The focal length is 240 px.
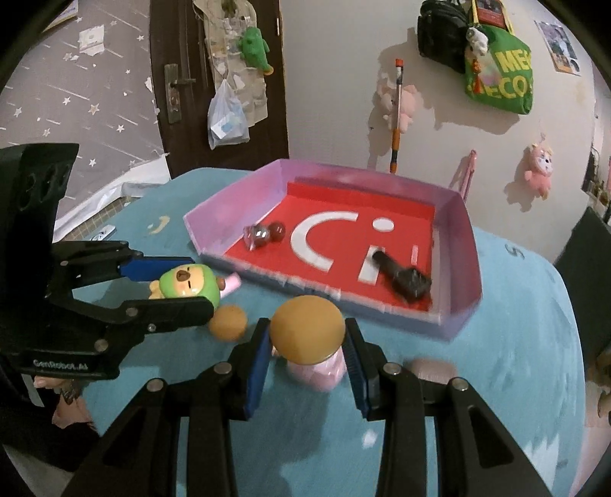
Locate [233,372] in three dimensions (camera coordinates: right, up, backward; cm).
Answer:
(-2.6, -3.9, -7.5)

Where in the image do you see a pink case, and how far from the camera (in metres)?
[317, 373], 0.161 metres

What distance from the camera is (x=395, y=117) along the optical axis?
842 mm

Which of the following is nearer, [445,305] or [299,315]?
[299,315]

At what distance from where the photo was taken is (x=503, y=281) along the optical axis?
24.0 centimetres

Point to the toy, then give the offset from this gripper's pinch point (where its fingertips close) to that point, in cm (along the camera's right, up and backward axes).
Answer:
(189, 287), offset (-7.1, 2.3, 0.2)

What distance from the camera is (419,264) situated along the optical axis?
0.270 meters

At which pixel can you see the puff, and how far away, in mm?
(306, 329), 109 mm

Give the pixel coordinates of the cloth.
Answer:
[516, 363]

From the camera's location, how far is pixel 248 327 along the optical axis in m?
0.219

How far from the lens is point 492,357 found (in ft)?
0.548

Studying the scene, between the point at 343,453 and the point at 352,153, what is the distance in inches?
52.22

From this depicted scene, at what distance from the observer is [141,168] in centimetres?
60.6

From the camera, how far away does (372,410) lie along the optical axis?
66 millimetres

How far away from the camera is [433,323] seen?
171mm

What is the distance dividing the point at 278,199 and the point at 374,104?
0.958 m

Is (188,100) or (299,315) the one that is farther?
(188,100)

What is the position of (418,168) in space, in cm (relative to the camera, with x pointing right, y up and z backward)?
(57.5, 49.6, -102.9)

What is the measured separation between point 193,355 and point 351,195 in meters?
0.321

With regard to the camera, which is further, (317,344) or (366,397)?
(317,344)

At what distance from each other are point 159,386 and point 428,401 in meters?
0.092
